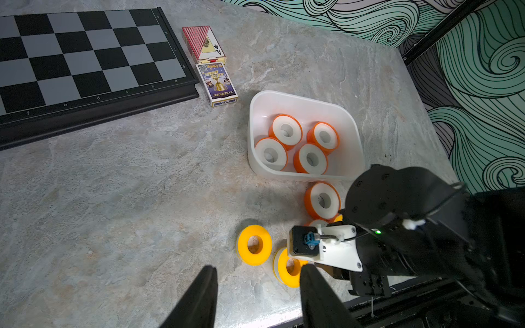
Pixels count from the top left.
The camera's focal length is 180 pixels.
The gripper must shift which way to line up with the orange-sided roll seen at [285, 130], left or right? Right.
how much further forward from the gripper tips to the orange-sided roll seen at [285, 130] Approx. 34.5 centimeters.
How far does the camera sit from the yellow roll seen at [254, 258]? Approx. 30.3 centimeters.
